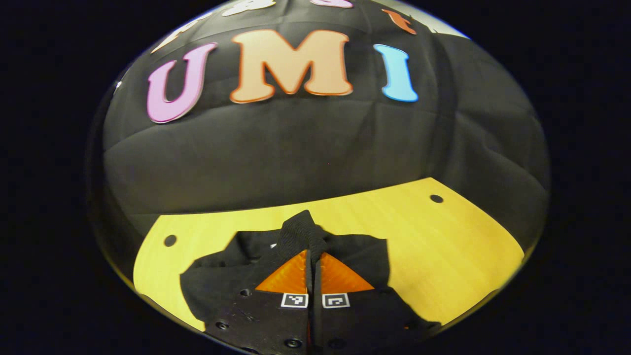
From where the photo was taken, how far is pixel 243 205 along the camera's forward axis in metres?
0.49

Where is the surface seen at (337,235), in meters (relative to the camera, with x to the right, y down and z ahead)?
(0.048, 0.142, 0.325)

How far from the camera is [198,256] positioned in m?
0.24

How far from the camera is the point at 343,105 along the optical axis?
43.6cm

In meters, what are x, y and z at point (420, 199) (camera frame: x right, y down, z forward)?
(0.390, 0.086, 0.487)

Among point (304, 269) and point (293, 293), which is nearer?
point (293, 293)

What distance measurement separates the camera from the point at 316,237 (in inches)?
6.16

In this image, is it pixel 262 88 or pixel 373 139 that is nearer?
pixel 262 88

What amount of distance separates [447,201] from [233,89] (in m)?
0.85

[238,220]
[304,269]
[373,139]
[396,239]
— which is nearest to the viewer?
[304,269]

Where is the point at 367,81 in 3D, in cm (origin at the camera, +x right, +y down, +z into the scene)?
(17.2, -37.1, 40.8)

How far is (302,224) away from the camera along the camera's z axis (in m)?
0.18

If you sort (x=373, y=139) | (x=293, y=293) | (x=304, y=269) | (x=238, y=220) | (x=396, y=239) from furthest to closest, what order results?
1. (x=373, y=139)
2. (x=238, y=220)
3. (x=396, y=239)
4. (x=304, y=269)
5. (x=293, y=293)

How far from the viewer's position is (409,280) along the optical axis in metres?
0.20

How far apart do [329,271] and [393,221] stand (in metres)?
0.36

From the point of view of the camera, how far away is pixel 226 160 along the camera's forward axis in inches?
16.56

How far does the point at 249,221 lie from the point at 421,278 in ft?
1.48

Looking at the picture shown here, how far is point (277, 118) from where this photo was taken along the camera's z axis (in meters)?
0.41

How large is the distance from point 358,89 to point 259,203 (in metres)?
0.54

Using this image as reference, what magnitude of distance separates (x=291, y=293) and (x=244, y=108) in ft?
1.53

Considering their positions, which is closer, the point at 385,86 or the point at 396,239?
the point at 396,239

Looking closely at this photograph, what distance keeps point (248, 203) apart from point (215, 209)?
0.430 ft

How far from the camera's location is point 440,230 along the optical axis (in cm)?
31.2
